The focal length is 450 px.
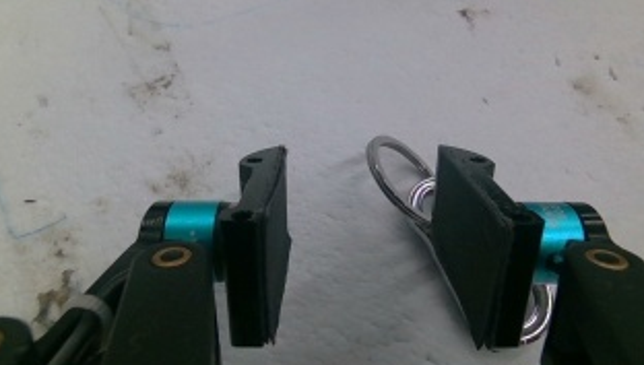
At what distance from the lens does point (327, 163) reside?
0.446ft

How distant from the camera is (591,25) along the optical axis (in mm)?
178

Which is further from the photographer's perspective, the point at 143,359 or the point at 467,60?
the point at 467,60

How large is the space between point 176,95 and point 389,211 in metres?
0.077

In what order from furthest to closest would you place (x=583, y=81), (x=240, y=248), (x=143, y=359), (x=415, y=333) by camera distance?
1. (x=583, y=81)
2. (x=415, y=333)
3. (x=240, y=248)
4. (x=143, y=359)

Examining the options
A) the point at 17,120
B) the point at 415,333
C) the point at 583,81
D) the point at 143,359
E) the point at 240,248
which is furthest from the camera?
the point at 583,81

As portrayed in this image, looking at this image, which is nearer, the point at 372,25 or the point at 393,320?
the point at 393,320

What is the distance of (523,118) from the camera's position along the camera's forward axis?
15.1 centimetres

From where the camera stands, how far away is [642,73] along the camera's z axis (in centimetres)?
16.7

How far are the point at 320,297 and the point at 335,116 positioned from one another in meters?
0.059

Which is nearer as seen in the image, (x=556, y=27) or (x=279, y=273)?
(x=279, y=273)

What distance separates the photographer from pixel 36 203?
122mm

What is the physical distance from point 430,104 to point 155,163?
90mm

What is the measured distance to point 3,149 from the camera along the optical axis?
130mm

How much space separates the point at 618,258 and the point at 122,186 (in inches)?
4.65

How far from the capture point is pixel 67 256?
11.5 cm

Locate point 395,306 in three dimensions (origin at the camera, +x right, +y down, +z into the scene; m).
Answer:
(0.019, 0.032, 0.116)

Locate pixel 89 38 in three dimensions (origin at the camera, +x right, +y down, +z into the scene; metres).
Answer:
(-0.081, -0.050, 0.154)

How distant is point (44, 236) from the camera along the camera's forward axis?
0.386ft

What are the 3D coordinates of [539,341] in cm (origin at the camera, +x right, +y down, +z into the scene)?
(4.9, 3.5, 10.0)

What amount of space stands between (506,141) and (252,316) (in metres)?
0.104

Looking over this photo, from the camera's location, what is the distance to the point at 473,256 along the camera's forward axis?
8.6 cm

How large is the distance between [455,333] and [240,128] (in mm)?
85
